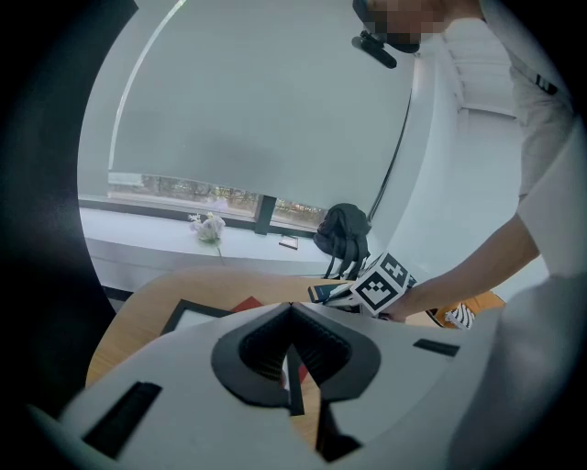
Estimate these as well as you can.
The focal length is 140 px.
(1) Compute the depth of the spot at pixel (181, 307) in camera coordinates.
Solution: 17.6 centimetres
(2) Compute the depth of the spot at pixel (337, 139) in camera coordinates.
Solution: 66.1 centimetres
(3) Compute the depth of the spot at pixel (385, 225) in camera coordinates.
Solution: 98.3 centimetres
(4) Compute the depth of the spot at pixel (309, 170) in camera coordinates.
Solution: 69.6 centimetres
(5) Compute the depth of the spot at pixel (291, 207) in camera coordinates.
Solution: 92.5 centimetres
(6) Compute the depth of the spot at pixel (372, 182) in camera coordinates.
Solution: 91.4 centimetres
